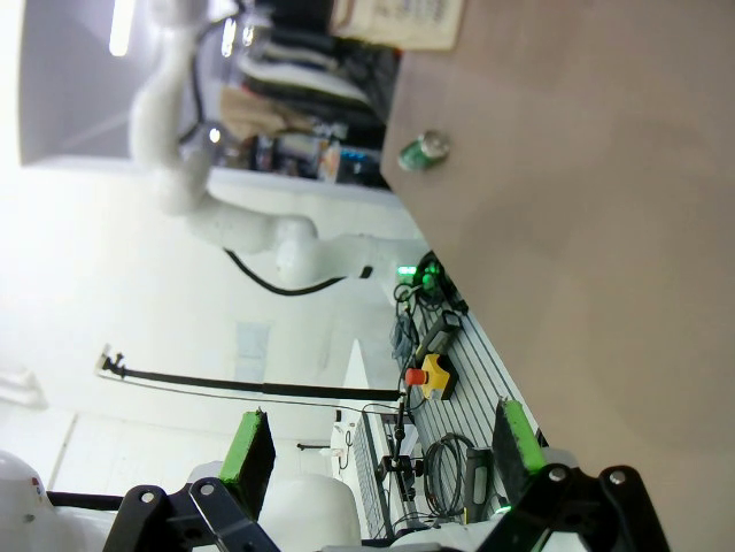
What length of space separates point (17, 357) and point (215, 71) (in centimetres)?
208.1

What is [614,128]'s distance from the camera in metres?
0.306

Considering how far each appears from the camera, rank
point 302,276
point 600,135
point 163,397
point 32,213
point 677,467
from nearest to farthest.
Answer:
point 677,467 < point 600,135 < point 302,276 < point 32,213 < point 163,397

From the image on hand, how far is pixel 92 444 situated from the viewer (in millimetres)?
2099

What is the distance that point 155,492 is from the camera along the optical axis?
90 millimetres

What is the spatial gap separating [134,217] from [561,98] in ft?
6.109

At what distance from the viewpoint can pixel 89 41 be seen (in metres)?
1.591

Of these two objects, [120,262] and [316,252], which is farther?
[120,262]

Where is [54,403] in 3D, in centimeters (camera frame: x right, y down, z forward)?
(-210.9, 78.6, 214.4)

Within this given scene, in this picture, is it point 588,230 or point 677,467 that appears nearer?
point 677,467

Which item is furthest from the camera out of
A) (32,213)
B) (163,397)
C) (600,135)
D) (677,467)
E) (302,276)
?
(163,397)

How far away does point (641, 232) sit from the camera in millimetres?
277

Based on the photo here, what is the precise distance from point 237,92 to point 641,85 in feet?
6.028

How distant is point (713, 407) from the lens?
194 millimetres

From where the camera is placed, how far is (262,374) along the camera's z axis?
2.307 m

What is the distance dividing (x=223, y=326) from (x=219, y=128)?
1003 mm

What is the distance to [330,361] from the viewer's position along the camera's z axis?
234.4 cm

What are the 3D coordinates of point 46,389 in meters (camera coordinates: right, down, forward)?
(-2.108, 0.677, 2.077)

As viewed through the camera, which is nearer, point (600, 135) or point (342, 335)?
point (600, 135)

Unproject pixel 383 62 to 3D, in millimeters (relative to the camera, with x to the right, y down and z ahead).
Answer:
(54, -1046, 1785)

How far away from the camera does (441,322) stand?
0.920 metres

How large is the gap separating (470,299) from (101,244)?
1870mm

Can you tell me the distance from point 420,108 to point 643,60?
25.10 inches
